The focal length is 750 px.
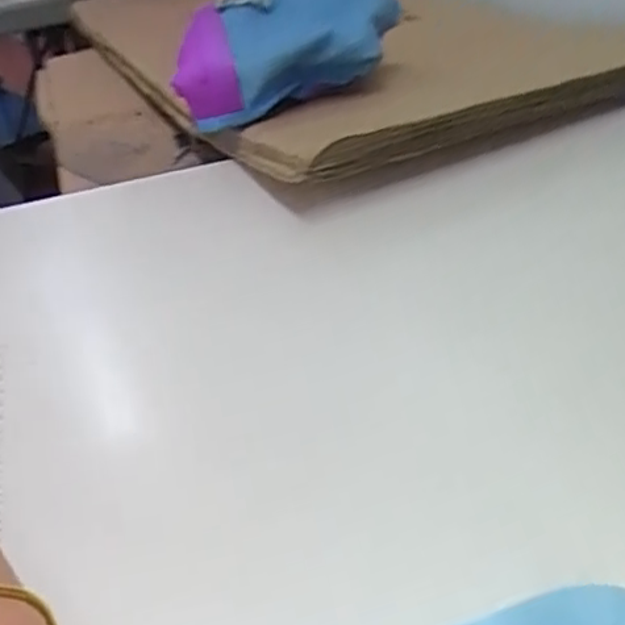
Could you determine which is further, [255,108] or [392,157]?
[255,108]

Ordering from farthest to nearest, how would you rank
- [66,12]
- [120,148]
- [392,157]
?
[66,12], [120,148], [392,157]

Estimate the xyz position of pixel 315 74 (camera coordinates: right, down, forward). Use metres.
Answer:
(0.002, -0.186, 0.589)

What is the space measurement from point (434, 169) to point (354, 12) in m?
0.152

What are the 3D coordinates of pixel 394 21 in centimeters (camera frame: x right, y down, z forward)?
(7.0, -25.2, 65.8)

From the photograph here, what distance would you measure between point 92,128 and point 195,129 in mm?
152

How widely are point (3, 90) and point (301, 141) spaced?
172.4cm

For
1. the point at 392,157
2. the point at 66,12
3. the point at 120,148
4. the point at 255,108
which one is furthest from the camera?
the point at 66,12

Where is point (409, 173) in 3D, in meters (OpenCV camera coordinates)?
(0.068, -0.098, 0.532)

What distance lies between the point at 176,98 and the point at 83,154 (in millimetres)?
177

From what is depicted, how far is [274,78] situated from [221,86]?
4.1cm

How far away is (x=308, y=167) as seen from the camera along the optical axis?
1.592ft

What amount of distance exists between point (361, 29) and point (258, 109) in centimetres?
10.6

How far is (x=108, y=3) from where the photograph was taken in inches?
40.32

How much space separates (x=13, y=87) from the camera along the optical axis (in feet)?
6.502

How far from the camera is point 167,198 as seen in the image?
0.539 metres

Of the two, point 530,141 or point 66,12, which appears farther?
point 66,12

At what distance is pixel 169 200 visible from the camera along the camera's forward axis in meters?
0.536

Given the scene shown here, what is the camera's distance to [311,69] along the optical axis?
583 millimetres

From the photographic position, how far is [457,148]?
21.22 inches

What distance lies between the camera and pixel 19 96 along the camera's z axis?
1.997 meters

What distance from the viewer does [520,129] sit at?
0.558 m
